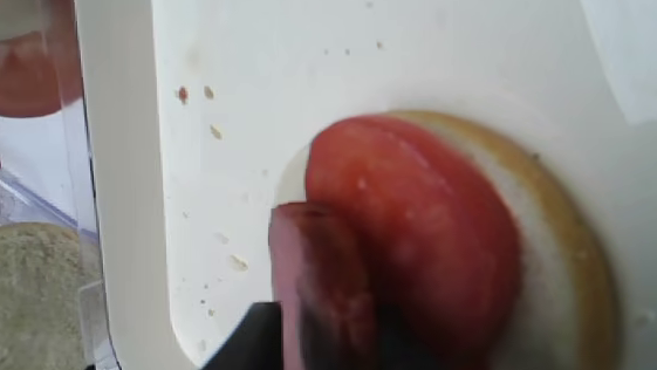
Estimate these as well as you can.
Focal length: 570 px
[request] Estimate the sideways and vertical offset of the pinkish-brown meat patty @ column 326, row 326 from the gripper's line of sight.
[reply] 0.0 centimeters to the left; 1.3 centimeters up
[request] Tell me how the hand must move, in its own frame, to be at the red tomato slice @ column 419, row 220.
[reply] 1.9 centimeters to the right; 2.6 centimeters up; 0.8 centimeters forward
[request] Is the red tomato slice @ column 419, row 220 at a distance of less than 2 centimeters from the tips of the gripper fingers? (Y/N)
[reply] N
